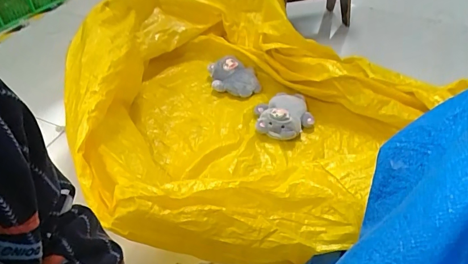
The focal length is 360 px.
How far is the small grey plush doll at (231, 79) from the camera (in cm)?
122.0
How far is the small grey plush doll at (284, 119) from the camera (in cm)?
115.0
